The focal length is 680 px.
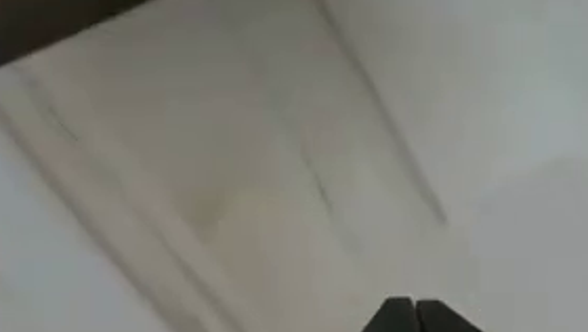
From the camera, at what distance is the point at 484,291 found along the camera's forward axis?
0.566 ft

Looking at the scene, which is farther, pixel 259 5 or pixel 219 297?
pixel 219 297

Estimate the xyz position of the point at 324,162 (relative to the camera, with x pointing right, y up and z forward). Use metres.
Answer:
(0.007, 0.001, 0.158)

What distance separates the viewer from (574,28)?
14.9cm

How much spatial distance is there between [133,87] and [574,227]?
11.1 centimetres

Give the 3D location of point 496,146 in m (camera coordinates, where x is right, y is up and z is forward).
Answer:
(0.048, 0.005, 0.159)

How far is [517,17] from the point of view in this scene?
0.148 metres

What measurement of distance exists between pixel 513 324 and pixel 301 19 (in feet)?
0.319

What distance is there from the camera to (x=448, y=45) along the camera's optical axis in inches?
5.89

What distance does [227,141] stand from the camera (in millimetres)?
156

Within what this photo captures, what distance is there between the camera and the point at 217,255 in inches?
6.51

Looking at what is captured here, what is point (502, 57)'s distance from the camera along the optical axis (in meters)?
0.151

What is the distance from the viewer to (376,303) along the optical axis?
0.172 meters

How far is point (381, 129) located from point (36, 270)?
0.087 meters

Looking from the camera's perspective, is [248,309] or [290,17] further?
[248,309]

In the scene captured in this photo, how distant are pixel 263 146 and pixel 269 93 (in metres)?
0.012

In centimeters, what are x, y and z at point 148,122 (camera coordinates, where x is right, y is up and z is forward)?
(-3.1, 0.9, 15.3)

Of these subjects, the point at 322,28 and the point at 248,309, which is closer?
the point at 322,28

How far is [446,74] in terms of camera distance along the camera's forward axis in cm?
15.2

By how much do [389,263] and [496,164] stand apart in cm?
3.6
